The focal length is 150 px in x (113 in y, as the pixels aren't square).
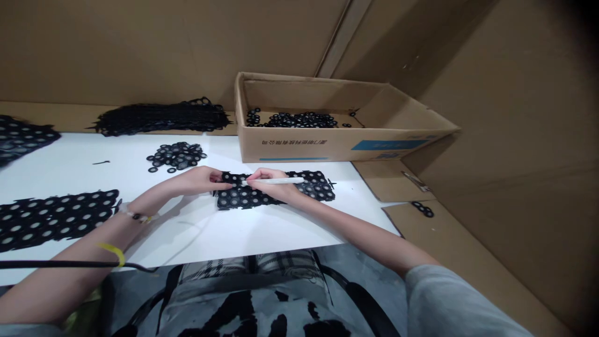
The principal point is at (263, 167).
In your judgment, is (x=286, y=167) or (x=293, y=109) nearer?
(x=286, y=167)

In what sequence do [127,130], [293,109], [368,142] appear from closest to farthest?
1. [368,142]
2. [127,130]
3. [293,109]

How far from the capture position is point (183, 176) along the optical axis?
248 mm

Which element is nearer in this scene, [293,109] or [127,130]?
[127,130]

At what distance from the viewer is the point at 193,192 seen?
9.65 inches

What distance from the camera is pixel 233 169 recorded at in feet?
1.209

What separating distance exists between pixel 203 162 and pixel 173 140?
0.135 meters

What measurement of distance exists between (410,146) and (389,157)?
63 mm

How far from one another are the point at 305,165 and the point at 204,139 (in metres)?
0.306

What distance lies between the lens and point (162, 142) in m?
0.397

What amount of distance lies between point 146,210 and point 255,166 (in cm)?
24.9

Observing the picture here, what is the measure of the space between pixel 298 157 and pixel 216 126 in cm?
28.8

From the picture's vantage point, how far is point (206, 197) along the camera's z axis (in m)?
0.309

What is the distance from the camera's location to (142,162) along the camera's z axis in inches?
13.71

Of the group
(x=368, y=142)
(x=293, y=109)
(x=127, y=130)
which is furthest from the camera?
(x=293, y=109)

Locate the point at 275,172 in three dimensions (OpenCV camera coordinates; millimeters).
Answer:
(24, 14, 294)

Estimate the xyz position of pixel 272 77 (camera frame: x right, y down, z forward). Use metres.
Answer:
(0.024, -0.335, 0.410)

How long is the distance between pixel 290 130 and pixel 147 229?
1.146ft

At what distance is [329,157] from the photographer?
392 mm

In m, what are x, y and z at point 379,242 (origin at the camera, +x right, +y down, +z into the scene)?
(0.187, 0.162, 0.237)

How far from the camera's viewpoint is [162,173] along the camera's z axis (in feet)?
1.108

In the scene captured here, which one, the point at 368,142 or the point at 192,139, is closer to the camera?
the point at 368,142

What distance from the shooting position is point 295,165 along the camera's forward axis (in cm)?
40.4
